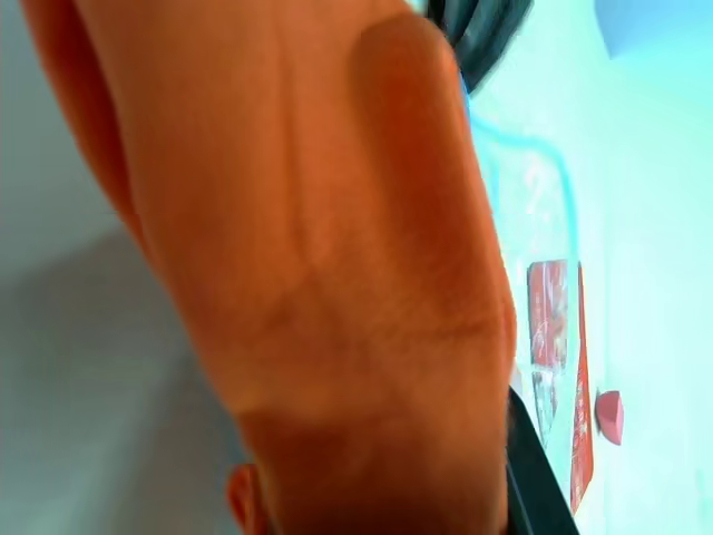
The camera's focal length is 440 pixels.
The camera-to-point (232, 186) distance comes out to 2.6 in.
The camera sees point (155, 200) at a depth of 2.6 in.
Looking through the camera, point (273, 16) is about 2.7 in away.
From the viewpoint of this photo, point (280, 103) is 2.7 in away.
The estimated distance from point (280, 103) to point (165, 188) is 0.9 in.
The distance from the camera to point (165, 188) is 2.6 in.
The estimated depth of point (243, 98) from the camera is 2.6 in.
